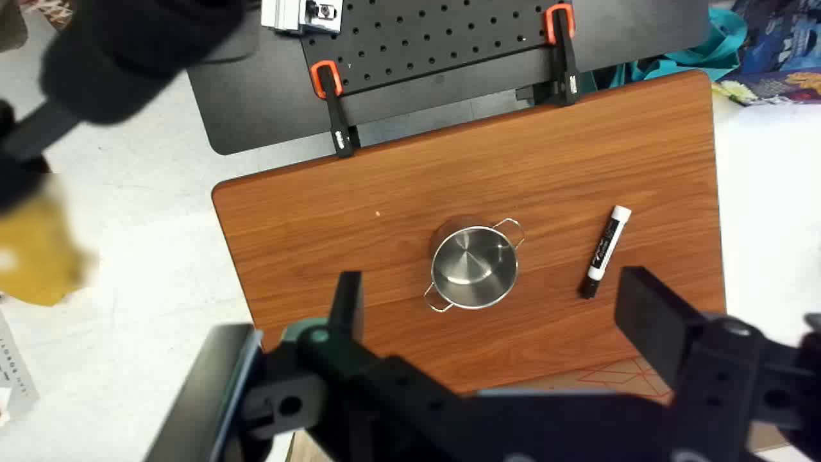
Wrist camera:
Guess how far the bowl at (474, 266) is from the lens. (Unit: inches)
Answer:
About 22.8 in.
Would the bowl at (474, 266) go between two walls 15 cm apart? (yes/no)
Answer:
Yes.
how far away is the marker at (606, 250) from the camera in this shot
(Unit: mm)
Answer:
The camera is 582 mm from the marker at (606, 250).
